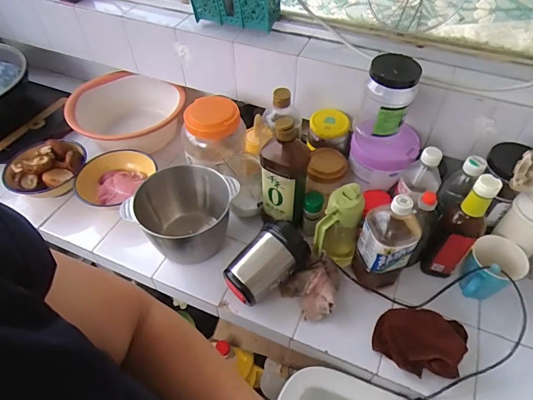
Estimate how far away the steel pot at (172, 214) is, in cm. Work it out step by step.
Edge pixels: (231, 177), (160, 252)
Actual size ≈ 21.3 cm
Apparent size = √((231 − 160)² + (252 − 177)²) = 103 px
Focal length ≈ 370 px
Depth = focal length × actual size ÷ apparent size = 370 × 21.3 ÷ 103 = 76.5 cm
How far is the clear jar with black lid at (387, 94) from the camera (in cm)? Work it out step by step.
Edge pixels: (399, 53), (376, 136)
Actual size ≈ 15.9 cm
Apparent size = √((399 − 376)² + (136 − 53)²) = 86 px
Depth = focal length × actual size ÷ apparent size = 370 × 15.9 ÷ 86 = 68.4 cm
